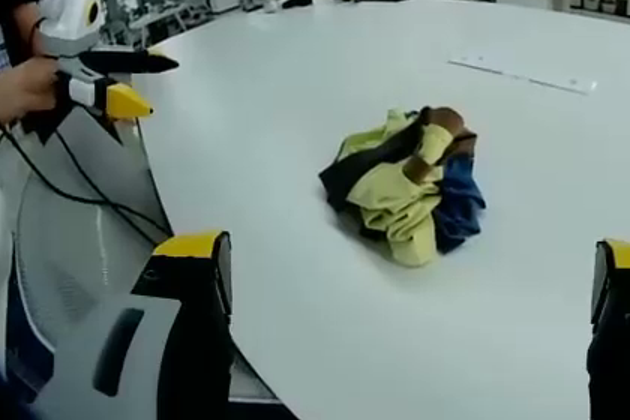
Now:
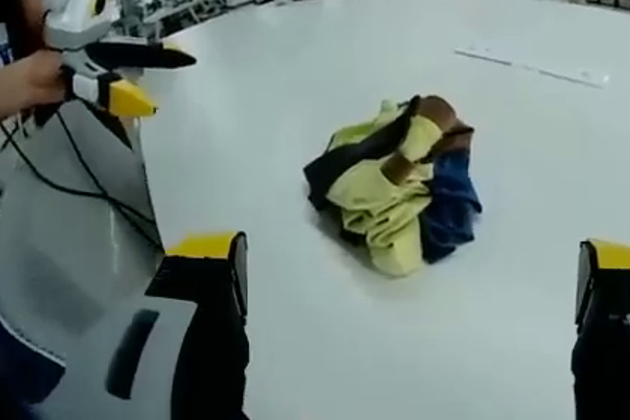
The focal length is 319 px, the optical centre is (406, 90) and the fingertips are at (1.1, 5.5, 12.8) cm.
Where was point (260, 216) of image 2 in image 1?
[279, 218]
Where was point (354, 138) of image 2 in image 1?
[368, 144]
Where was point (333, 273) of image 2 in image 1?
[354, 268]
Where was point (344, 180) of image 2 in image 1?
[364, 183]
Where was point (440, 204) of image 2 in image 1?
[449, 202]
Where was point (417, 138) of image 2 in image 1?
[433, 144]
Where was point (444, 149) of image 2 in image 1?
[452, 153]
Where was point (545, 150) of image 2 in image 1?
[540, 153]
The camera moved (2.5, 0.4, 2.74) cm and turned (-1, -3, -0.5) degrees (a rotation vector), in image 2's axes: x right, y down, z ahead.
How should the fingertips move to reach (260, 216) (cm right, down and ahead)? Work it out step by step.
In image 1: (279, 218)
Lens distortion: too large to triangulate
Estimated depth ≈ 27.2 cm
Right of the camera ≈ -14.3 cm
Down from the camera ≈ 12.3 cm
Offset = (right, down, depth) - fingertips = (-14.3, 12.3, 27.2) - (1.1, 5.5, 12.8) = (-15.4, 6.8, 14.4) cm
Between the fingers? no
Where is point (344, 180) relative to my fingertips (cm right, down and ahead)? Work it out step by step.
In image 1: (364, 183)
Lens distortion: small
Without the rotation = (364, 183) rotated by (1, 3, 0.5) degrees = (380, 176)
Parallax in x = 380 - 344 = 36 px
Pixels from centre = 380 - 406 = -26 px
Depth = (focal length * move right - pixels from centre * move ahead) / parallax = (319 * 2.5 - (-26) * 2.74) / 36 = (797.5 - (-71.24)) / 36 = 868.74 / 36 = 24.1 cm
Right of the camera ≈ -4.9 cm
Down from the camera ≈ 7.1 cm
Offset = (right, down, depth) - fingertips = (-4.9, 7.1, 24.1) - (1.1, 5.5, 12.8) = (-6.0, 1.6, 11.3) cm
Between the fingers? no
